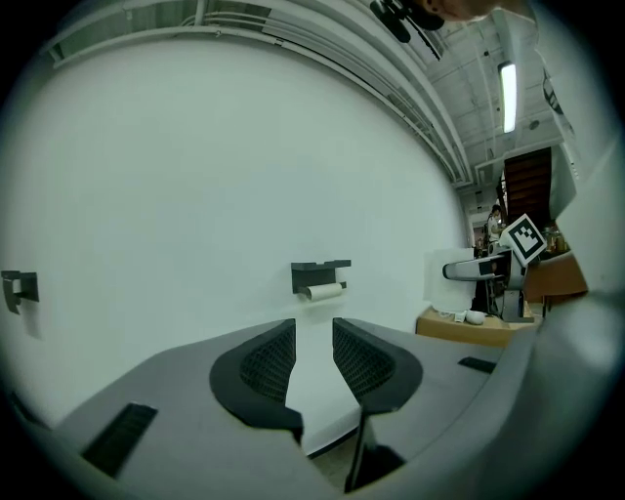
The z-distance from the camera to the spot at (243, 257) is 402 mm.
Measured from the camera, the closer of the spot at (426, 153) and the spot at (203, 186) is the spot at (203, 186).
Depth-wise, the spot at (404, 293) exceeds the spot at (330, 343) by 306 mm.
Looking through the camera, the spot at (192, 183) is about 341 mm away.
